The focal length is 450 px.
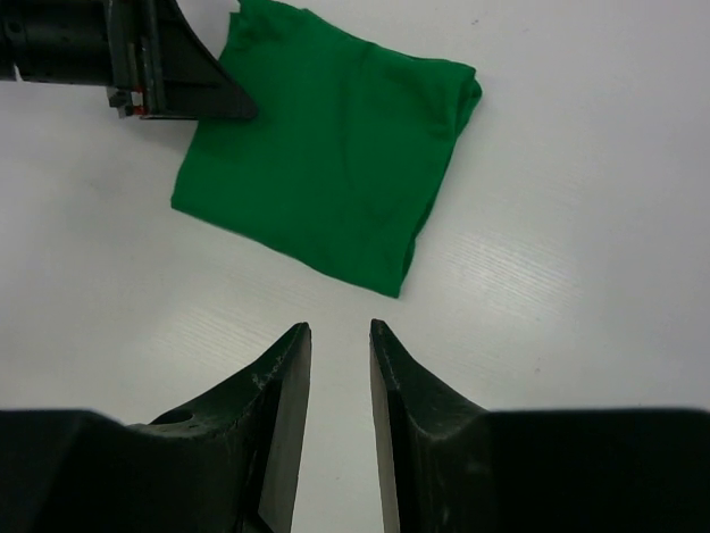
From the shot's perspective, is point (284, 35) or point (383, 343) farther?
point (284, 35)

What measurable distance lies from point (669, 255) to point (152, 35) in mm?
434

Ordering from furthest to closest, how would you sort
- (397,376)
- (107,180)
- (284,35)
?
(107,180) > (284,35) > (397,376)

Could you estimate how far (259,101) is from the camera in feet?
1.246

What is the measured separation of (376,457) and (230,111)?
31.5 centimetres

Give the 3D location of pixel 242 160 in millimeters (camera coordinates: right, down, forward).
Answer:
(-95, -90, 382)

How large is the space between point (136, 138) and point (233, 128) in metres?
0.105

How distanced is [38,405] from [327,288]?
0.299m

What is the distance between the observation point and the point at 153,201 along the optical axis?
414 millimetres

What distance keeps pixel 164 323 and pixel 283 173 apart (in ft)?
0.582

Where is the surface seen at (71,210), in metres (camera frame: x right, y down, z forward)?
(-0.268, -0.053, 0.421)

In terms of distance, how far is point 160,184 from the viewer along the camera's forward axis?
0.414 metres

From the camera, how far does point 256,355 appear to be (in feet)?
1.325

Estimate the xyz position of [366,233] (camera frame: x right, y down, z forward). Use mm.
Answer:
(10, -28, 385)

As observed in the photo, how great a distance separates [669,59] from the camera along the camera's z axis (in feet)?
1.242

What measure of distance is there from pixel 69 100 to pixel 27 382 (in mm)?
271

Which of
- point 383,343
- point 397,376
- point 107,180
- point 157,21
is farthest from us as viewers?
point 107,180

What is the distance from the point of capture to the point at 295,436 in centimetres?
11.6

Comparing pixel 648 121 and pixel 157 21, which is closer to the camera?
pixel 157 21

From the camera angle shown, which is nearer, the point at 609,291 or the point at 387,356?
the point at 387,356

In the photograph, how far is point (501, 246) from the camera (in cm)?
38.9

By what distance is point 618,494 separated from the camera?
0.030 meters

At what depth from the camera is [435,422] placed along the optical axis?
7.1 cm
